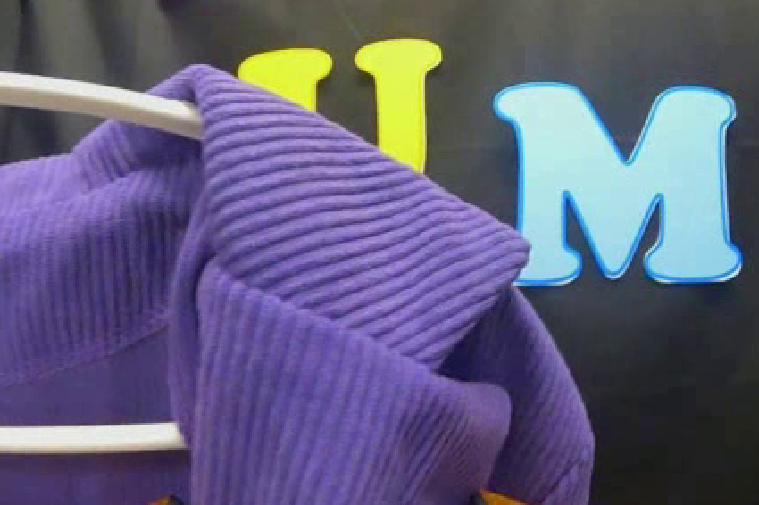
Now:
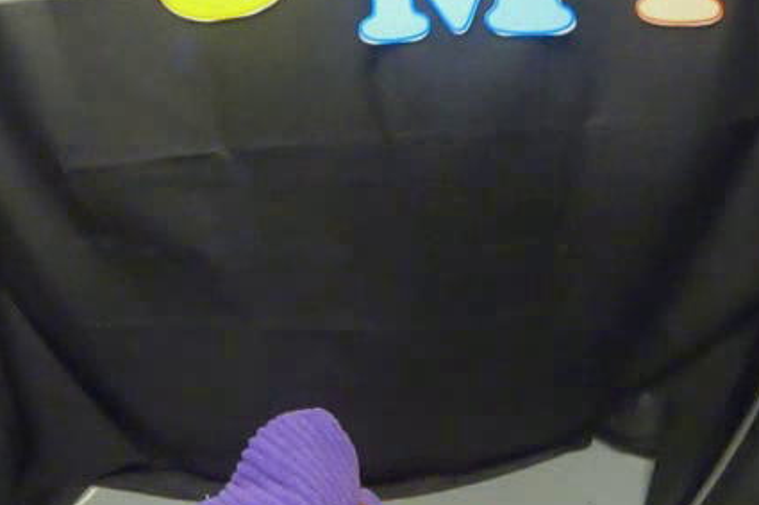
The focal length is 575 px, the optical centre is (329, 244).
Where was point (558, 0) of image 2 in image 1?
[726, 238]
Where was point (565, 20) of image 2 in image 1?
[731, 263]
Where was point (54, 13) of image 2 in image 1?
hidden
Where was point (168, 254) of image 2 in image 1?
hidden
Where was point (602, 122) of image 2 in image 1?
[750, 370]
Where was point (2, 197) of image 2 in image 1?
hidden
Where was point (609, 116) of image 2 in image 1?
[758, 364]
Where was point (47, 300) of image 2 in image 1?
hidden
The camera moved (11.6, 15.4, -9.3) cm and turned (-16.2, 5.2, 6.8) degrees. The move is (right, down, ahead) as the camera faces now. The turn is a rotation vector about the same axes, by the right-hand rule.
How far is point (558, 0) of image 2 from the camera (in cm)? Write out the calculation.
Match in image 1: (726, 238)
Lens distortion: too large to triangulate
Depth ≈ 74.9 cm
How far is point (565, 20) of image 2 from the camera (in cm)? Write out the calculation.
Match in image 1: (731, 263)
Lens distortion: too large to triangulate
Depth ≈ 75.7 cm
